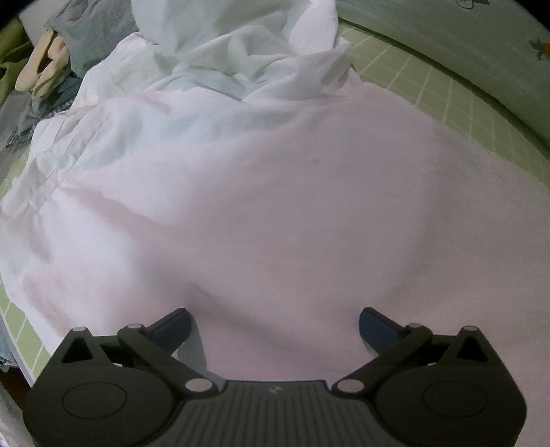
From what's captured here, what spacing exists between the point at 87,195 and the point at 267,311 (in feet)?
0.571

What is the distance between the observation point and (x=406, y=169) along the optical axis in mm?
190

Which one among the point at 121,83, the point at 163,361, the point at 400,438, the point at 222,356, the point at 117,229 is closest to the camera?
the point at 400,438

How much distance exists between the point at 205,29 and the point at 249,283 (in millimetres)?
209

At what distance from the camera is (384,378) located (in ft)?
0.204

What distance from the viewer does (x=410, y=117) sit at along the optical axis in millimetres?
213

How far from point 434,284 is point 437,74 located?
332mm

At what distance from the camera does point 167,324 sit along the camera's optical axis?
10.8 centimetres

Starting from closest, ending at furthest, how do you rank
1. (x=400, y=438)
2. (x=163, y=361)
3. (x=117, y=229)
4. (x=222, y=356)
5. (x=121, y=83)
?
(x=400, y=438) < (x=163, y=361) < (x=222, y=356) < (x=117, y=229) < (x=121, y=83)

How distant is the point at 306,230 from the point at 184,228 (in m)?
0.082

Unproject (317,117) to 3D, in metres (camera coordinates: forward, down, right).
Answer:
(0.193, -0.107, 0.036)

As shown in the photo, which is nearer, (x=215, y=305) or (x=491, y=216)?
(x=215, y=305)

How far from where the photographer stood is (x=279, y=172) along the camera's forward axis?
182 mm

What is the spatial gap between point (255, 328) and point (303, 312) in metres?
0.030

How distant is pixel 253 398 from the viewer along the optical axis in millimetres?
55

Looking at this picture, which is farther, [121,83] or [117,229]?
[121,83]

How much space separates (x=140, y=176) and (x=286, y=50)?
20.4cm

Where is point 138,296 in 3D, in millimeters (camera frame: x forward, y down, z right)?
(148, 33, -88)

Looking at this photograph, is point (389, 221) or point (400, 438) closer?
point (400, 438)

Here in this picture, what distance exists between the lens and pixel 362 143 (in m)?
0.198

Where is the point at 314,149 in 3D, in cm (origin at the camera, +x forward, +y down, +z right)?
(19.3, -7.7, 3.2)

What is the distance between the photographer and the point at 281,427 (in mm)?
45

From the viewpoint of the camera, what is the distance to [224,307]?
147mm
